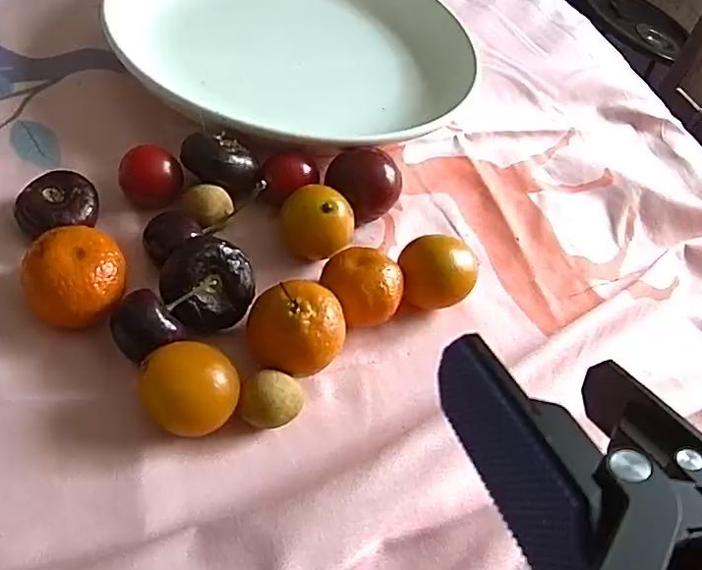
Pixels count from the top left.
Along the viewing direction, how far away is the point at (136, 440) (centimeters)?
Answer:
22.2 cm.
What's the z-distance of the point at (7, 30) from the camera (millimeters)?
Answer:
341 mm.
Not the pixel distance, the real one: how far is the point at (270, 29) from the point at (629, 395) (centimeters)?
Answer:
35.1 cm.
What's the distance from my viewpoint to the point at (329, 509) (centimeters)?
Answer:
21.0 cm.
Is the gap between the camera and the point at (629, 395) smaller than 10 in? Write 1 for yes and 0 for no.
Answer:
1
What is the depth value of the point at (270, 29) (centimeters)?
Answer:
39.8 cm.
